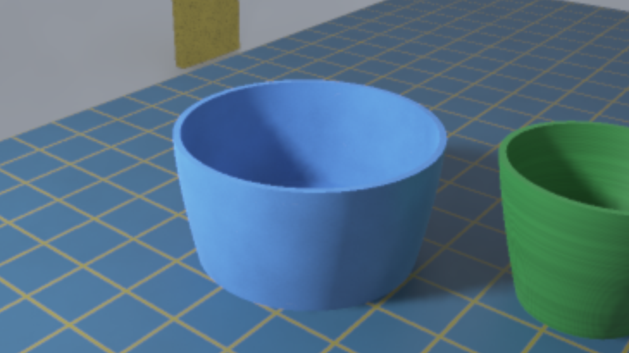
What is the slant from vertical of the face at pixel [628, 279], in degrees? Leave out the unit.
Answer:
13
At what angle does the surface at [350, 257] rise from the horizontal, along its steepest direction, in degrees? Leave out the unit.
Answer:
82
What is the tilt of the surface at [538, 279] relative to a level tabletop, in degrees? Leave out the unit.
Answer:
76
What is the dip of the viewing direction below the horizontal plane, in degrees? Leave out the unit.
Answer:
28
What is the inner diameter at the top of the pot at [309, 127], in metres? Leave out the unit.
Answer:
0.121
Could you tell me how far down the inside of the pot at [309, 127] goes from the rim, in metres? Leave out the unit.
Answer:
0.057
